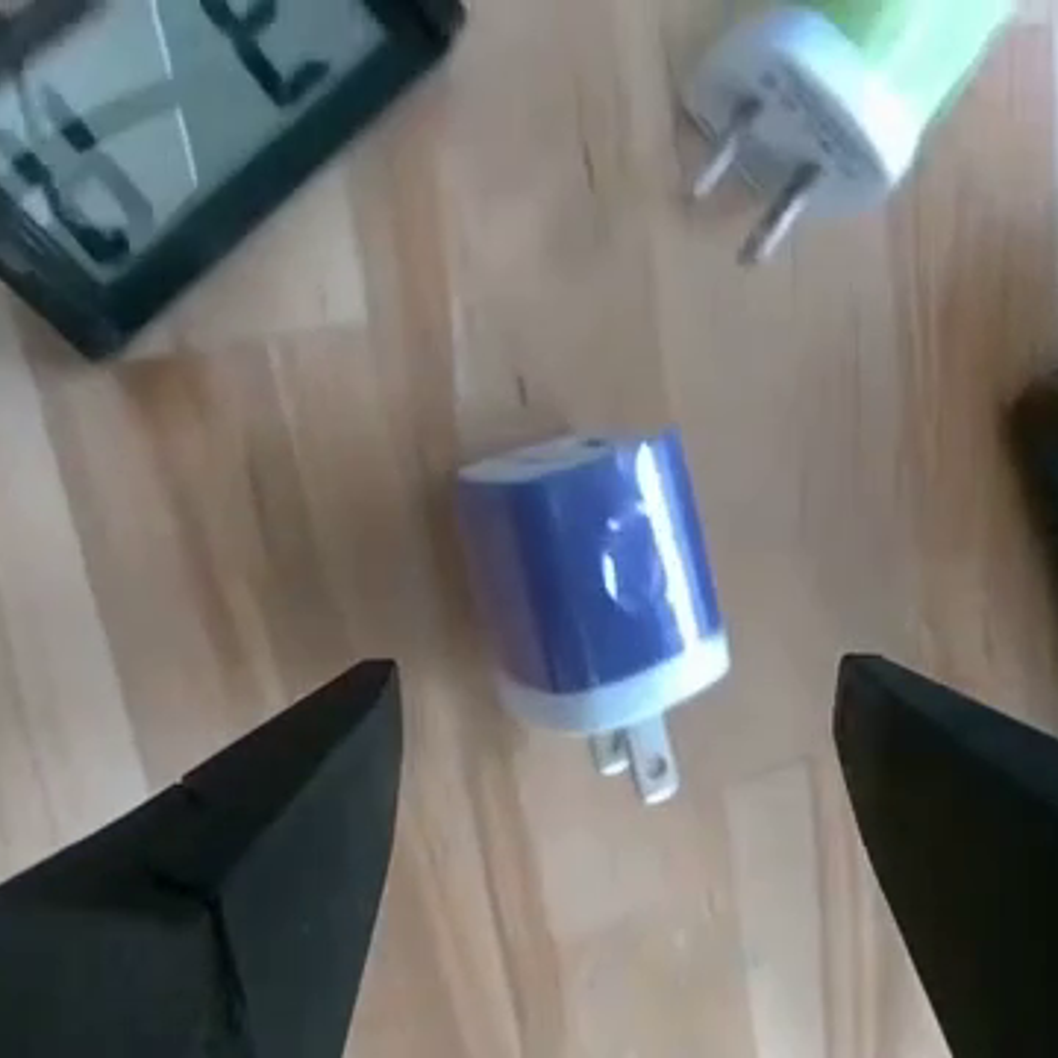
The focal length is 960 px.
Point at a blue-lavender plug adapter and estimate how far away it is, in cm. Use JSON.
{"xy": [598, 598], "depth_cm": 11.8}
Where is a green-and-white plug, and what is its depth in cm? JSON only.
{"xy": [847, 83], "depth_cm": 11.8}
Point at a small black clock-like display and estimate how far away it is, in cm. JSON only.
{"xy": [148, 133], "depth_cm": 10.9}
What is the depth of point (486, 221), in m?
0.136
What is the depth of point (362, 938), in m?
0.089
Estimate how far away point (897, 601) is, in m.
0.173
